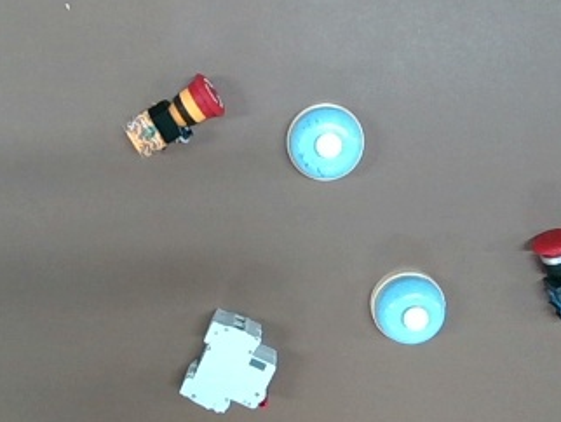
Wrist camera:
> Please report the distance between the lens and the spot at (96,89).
About 56.2 centimeters
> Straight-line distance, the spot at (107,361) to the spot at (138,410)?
About 5.4 centimeters
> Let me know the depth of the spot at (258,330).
About 58.3 centimeters
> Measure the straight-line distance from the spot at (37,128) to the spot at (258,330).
About 25.5 centimeters
